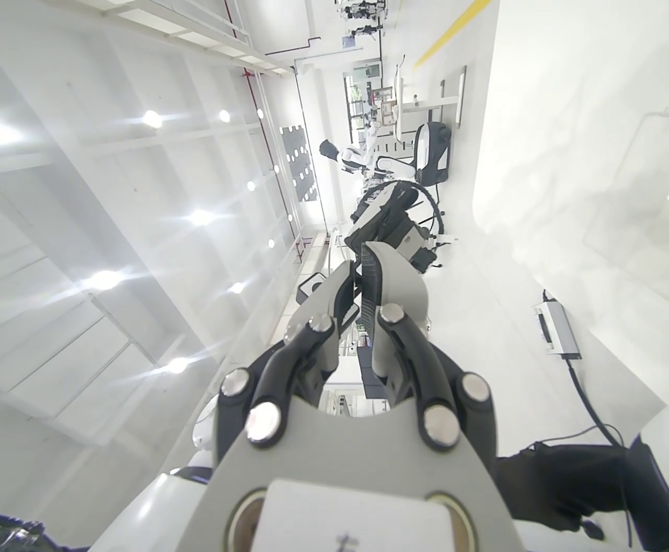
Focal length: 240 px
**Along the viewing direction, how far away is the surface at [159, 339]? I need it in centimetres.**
385.6 cm

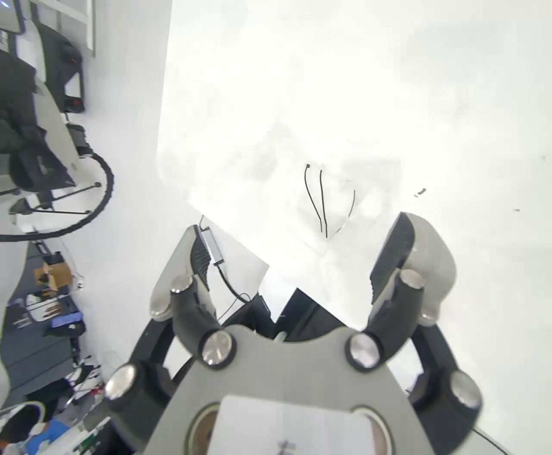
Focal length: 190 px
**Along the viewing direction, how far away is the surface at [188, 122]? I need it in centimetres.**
35.6 cm

